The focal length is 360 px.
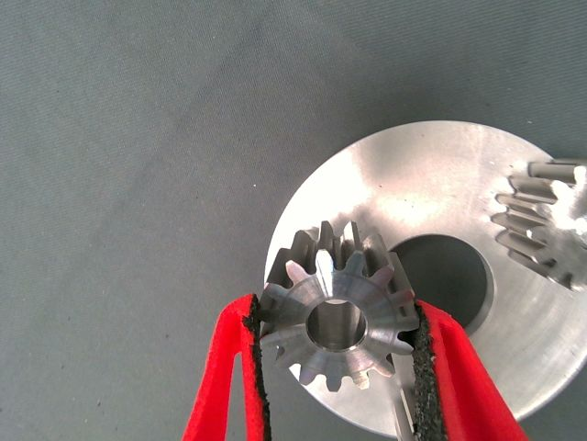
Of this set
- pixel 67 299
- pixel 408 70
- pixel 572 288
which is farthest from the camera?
pixel 67 299

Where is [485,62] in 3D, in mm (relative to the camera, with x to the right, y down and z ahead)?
(70, -61, 133)

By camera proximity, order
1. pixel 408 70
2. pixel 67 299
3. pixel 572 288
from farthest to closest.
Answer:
pixel 67 299 → pixel 408 70 → pixel 572 288

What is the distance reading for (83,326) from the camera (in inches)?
6.62

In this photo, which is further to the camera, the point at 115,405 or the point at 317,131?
the point at 115,405

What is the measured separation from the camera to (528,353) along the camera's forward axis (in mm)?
147

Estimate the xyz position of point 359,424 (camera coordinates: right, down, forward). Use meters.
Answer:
(0.027, 0.090, 0.159)

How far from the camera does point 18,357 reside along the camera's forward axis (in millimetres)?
175

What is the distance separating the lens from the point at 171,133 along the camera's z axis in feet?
0.48

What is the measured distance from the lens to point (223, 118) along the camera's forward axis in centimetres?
14.5

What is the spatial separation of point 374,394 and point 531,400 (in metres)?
0.07

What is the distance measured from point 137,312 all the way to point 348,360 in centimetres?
11.4

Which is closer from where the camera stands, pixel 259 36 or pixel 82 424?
pixel 259 36

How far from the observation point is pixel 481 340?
0.484 feet

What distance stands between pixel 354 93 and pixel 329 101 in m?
0.01

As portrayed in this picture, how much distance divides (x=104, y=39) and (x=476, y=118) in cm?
15.2

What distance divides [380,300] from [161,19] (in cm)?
13.5

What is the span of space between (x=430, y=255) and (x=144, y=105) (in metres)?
0.13

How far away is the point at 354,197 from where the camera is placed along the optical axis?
141 millimetres

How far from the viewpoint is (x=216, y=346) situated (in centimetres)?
7.7

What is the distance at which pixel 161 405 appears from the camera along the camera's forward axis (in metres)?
0.17

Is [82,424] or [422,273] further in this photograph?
[82,424]

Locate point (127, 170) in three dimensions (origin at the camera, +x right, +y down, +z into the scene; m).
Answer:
(-0.074, -0.023, 0.152)
